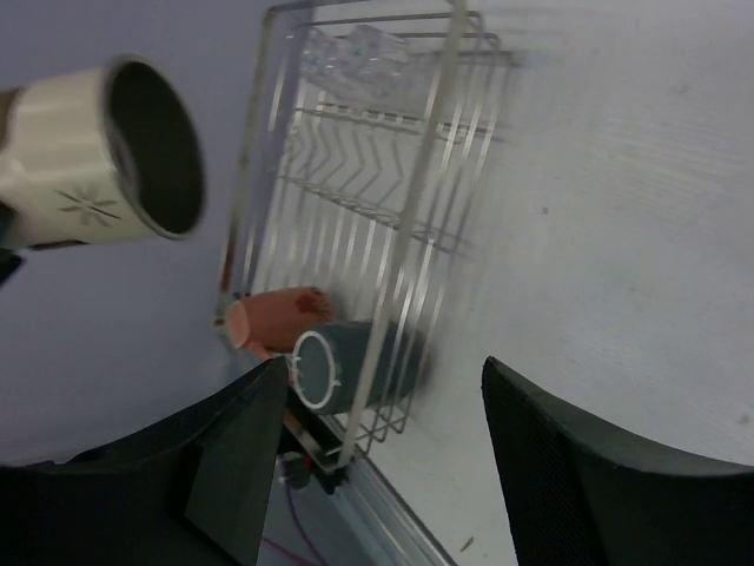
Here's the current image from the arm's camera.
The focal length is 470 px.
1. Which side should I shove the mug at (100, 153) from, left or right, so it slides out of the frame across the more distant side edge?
Left
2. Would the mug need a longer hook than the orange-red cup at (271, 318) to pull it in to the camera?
No
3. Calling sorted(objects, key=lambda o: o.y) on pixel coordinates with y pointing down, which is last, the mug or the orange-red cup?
The orange-red cup
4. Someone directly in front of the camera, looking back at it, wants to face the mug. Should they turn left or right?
Right
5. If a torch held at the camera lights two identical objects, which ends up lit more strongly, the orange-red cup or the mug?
The mug
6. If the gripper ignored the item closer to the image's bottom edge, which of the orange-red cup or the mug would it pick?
The mug
